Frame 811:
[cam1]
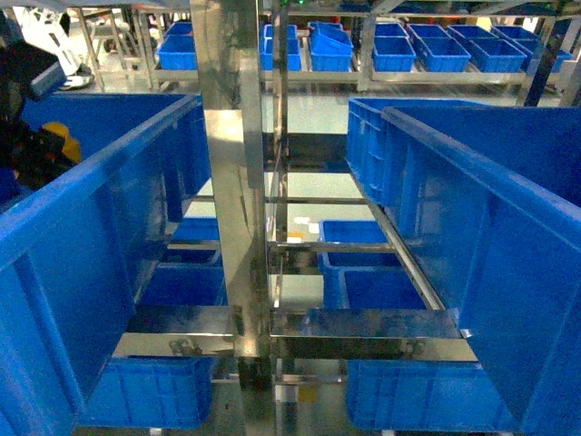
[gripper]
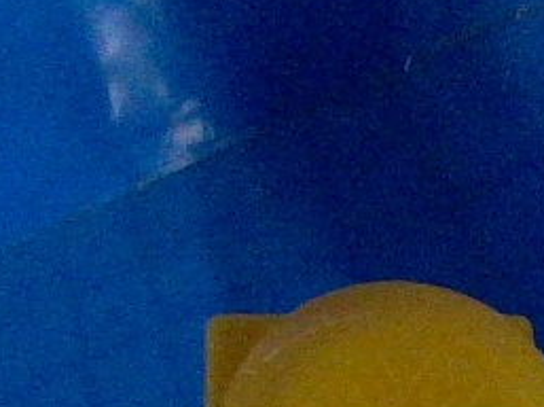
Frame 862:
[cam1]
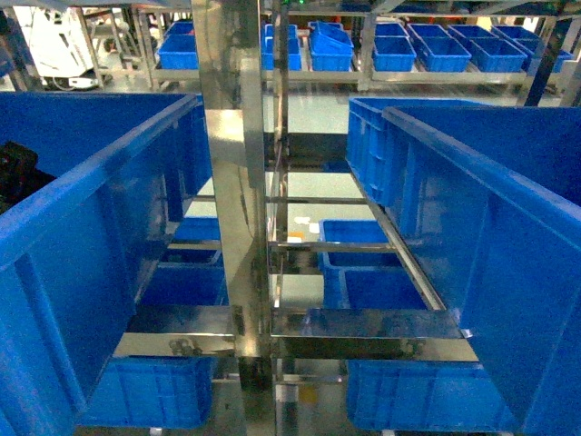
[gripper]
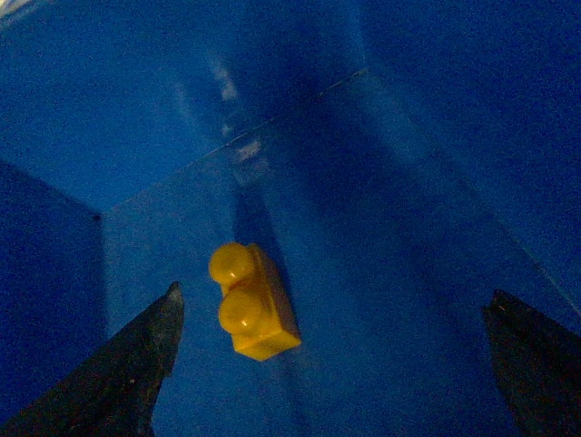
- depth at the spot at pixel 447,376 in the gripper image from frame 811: 6.8 centimeters
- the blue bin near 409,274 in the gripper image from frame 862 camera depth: 25.0 centimeters
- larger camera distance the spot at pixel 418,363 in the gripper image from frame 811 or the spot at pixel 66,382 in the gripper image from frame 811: the spot at pixel 66,382 in the gripper image from frame 811
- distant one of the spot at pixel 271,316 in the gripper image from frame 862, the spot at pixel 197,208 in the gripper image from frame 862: the spot at pixel 197,208 in the gripper image from frame 862
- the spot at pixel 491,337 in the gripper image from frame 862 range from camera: 10.0 centimeters
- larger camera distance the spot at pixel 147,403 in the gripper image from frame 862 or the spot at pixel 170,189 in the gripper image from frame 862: the spot at pixel 170,189 in the gripper image from frame 862
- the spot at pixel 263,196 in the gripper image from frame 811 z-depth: 27.3 centimeters
